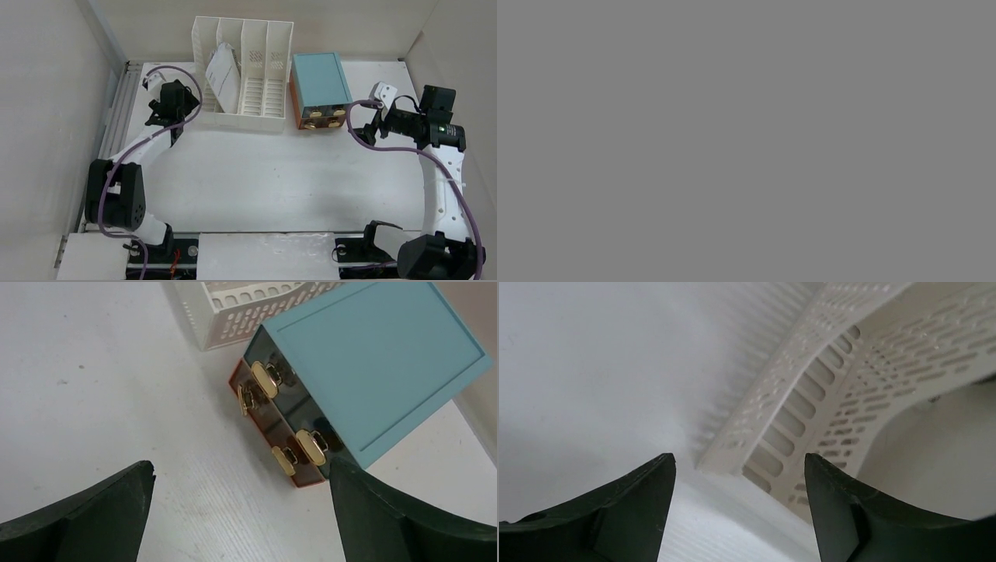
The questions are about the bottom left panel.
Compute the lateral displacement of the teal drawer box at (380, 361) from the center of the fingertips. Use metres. 0.13 m to the right.
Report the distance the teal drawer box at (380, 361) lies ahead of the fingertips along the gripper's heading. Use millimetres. 182 mm.
